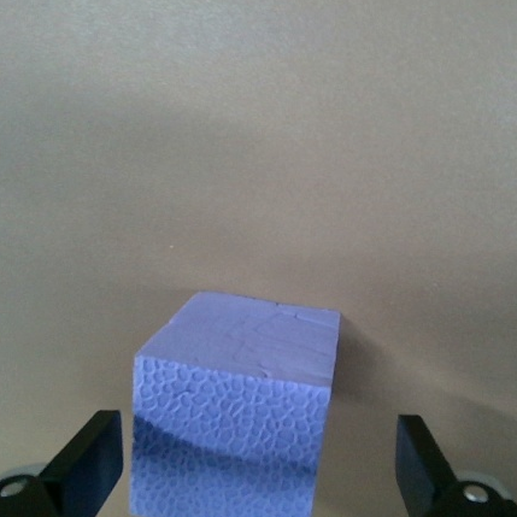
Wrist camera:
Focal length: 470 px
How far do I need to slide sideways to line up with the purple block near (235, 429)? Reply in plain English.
Roughly 0.5 cm to the left for the purple block near (235, 429).
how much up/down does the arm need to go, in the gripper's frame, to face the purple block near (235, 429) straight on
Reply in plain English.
1.5 cm up in the wrist view.
